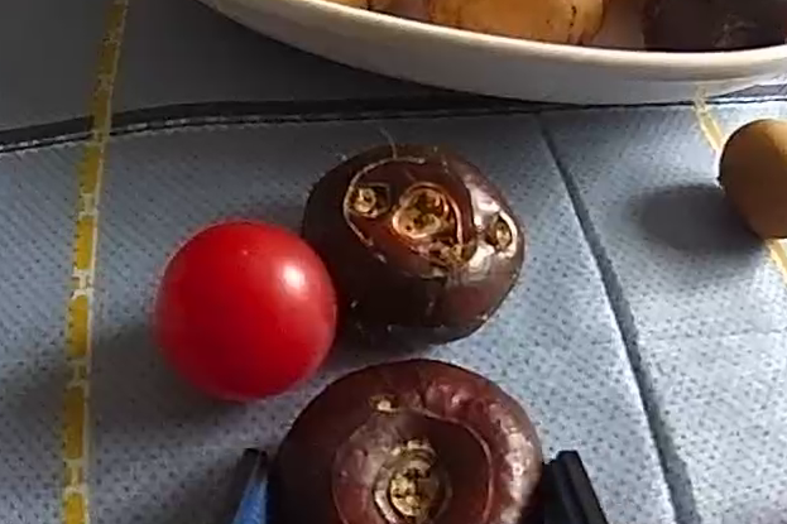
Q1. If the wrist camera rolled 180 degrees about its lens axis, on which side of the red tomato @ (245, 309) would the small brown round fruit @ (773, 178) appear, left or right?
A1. left

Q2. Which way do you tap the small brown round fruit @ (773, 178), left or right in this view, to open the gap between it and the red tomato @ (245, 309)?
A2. right

